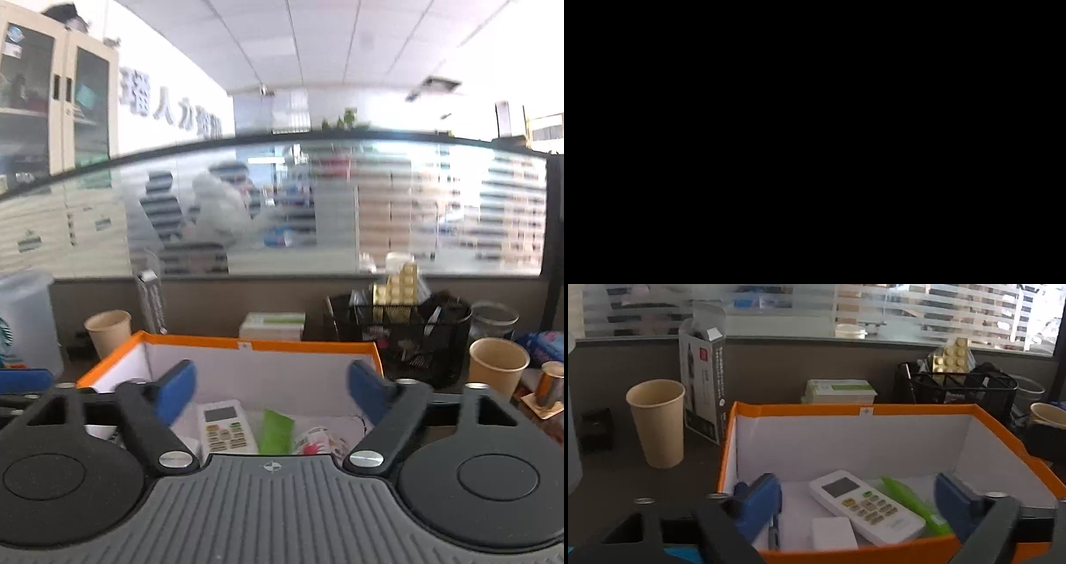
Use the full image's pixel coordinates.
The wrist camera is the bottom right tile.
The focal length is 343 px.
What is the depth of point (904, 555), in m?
0.196
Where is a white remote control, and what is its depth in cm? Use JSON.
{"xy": [866, 506], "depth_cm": 33.4}
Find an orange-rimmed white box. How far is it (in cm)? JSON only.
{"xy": [858, 410], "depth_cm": 37.1}
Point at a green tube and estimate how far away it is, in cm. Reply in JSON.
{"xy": [915, 504], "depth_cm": 35.1}
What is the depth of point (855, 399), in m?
0.490
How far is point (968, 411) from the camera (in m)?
0.408
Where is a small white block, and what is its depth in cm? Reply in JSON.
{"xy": [834, 532], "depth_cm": 29.7}
